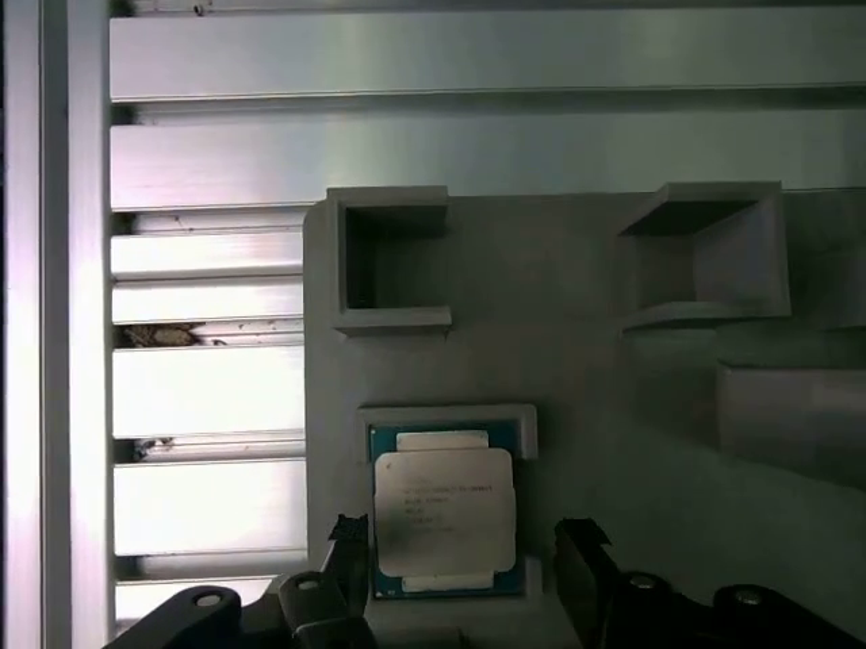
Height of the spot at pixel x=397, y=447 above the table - 1.7 cm.
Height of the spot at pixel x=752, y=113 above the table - 0.0 cm.
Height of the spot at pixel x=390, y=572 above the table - 1.7 cm.
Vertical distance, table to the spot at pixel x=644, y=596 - 7.6 cm.
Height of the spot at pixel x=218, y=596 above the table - 8.3 cm.
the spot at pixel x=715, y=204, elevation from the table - 3.5 cm.
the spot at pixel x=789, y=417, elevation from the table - 3.3 cm.
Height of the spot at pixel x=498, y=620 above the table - 0.0 cm.
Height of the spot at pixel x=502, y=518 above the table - 1.8 cm.
